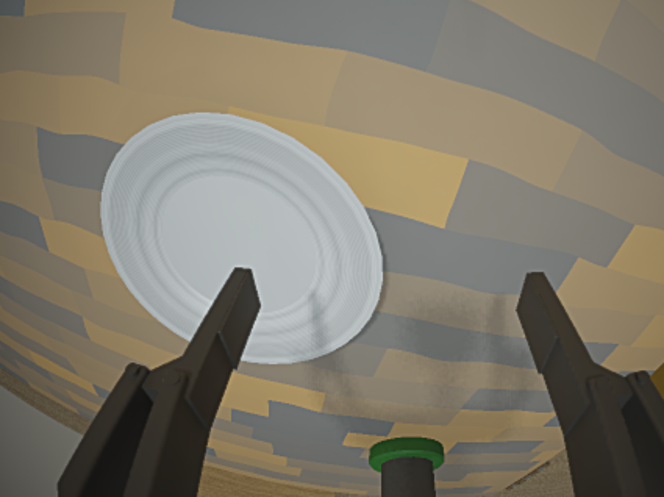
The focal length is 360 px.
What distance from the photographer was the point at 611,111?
0.470 feet

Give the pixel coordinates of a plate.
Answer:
[241, 214]

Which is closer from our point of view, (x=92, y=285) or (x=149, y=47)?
(x=149, y=47)

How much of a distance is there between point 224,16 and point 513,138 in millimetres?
160

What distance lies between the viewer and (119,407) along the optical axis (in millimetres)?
83

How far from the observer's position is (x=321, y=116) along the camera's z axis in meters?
0.17

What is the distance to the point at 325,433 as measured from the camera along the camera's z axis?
1.222 ft

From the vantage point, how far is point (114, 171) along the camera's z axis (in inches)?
7.23

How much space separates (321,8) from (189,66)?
0.243 ft

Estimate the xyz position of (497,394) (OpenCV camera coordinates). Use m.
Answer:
(0.152, 0.144, 0.302)

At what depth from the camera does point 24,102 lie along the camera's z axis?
183mm

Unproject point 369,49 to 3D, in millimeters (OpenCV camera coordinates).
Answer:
(15, -92, 149)

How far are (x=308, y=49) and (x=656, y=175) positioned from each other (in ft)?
0.73

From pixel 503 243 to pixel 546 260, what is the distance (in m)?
0.04

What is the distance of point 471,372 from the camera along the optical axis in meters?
0.28

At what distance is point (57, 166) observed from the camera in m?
0.21
